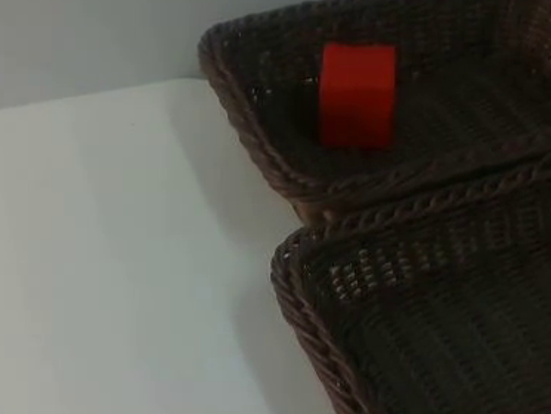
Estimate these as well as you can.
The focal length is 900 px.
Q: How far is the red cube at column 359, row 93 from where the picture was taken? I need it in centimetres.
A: 59.3 centimetres
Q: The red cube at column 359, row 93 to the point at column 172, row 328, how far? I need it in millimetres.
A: 194 millimetres
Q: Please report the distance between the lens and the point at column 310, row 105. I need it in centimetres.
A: 66.4 centimetres
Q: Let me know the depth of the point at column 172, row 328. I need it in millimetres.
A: 540 millimetres
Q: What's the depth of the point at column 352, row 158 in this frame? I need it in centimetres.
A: 62.3 centimetres
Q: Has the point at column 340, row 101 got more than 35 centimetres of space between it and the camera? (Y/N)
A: Y
